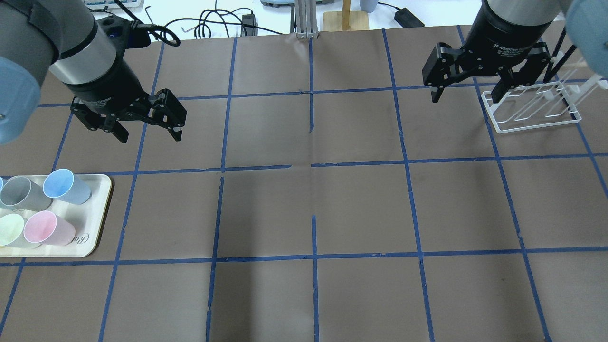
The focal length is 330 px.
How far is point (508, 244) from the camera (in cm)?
77.2
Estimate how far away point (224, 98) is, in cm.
98.9
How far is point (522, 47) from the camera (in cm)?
37.6
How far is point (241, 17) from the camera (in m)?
1.211
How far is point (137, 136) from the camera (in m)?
0.950
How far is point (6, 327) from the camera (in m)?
0.752
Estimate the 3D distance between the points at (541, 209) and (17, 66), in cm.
97.8
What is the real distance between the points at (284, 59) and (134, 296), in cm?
76.9
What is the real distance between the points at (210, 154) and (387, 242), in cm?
52.0
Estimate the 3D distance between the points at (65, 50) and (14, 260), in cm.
74.8
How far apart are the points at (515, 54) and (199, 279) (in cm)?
73.8
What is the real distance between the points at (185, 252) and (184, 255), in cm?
0.7
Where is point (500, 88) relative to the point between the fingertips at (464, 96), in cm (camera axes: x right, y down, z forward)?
4.2, -0.6, -2.5
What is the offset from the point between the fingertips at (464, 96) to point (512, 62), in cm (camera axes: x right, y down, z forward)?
-0.2, -1.3, -12.5
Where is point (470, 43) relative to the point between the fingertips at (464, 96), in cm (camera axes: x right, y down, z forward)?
-4.5, -4.1, -11.1
